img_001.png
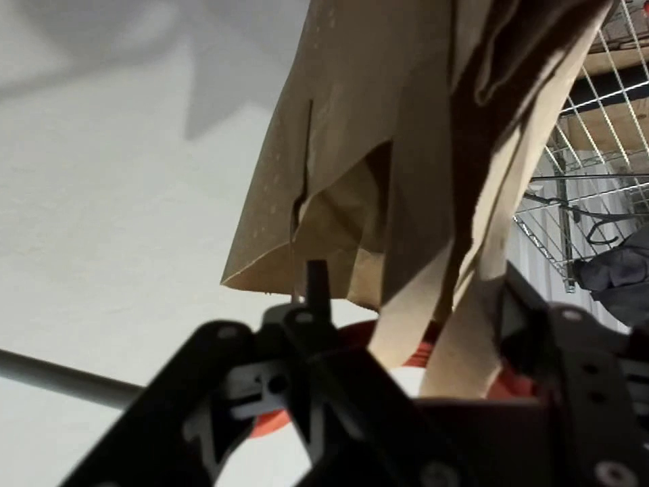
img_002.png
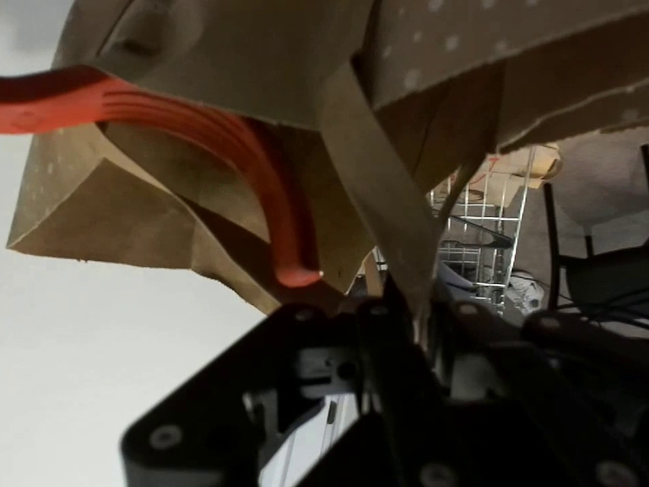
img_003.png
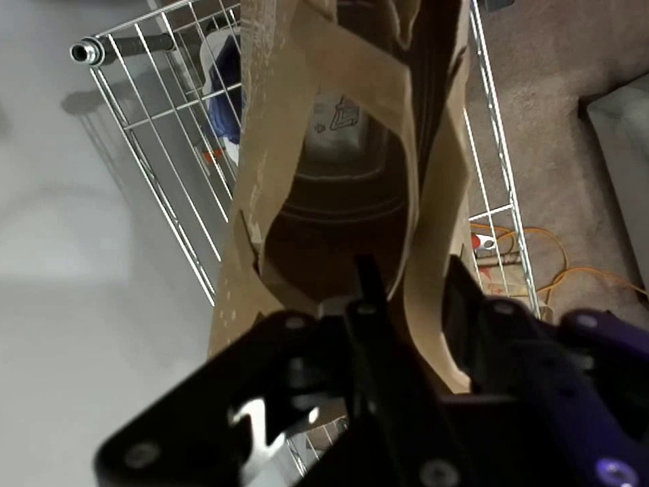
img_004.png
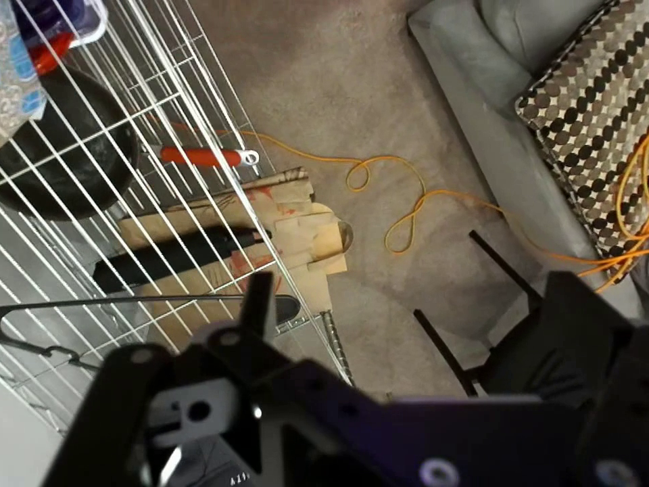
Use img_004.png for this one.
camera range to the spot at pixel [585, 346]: 13.7cm
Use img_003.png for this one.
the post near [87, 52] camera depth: 48.5cm
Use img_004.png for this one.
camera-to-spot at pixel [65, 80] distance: 69.7cm
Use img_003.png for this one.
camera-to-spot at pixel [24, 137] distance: 58.7cm
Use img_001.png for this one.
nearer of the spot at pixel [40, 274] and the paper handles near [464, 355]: The paper handles near [464, 355]
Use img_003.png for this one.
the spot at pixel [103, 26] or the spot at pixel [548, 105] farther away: The spot at pixel [548, 105]
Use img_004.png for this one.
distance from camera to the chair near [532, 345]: 146.8cm
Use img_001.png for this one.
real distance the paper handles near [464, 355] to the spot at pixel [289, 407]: 6.1cm
